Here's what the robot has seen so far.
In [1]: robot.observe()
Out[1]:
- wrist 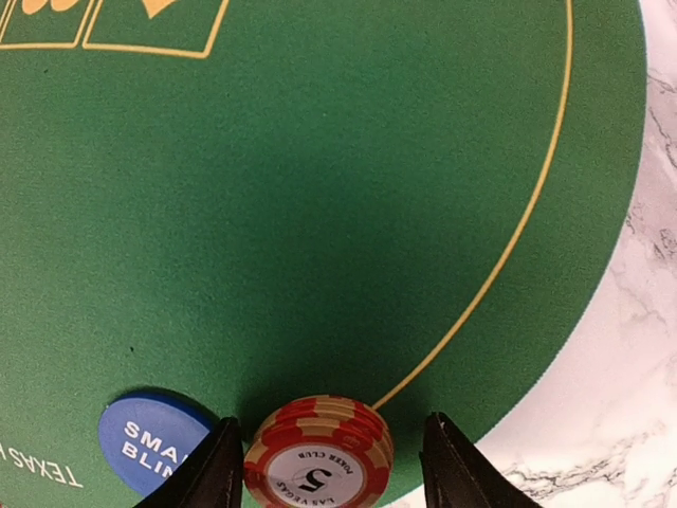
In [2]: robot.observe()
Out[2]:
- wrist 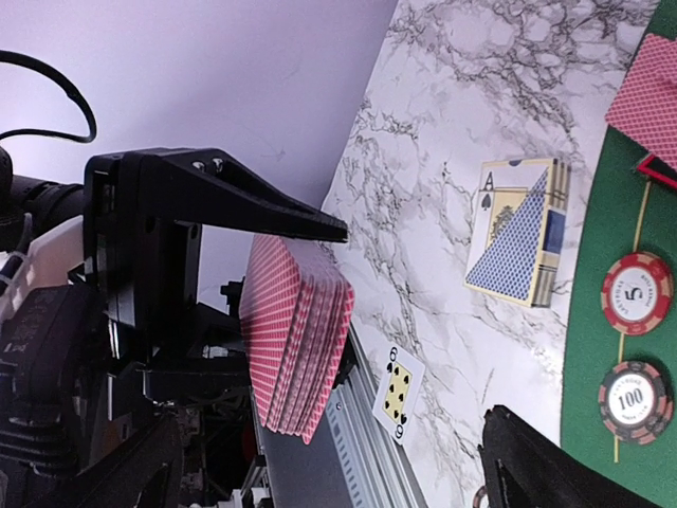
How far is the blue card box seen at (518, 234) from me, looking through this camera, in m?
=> 0.204 meters.
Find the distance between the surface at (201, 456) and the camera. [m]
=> 2.635 meters.
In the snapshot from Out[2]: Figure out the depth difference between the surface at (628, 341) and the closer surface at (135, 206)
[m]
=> 0.025 meters.
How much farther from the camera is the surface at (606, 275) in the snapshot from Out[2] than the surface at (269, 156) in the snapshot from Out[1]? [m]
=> 0.067 meters.
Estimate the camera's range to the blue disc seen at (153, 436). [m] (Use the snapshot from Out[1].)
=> 0.093 meters.
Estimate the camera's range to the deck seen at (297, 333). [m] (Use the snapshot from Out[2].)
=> 0.106 meters.
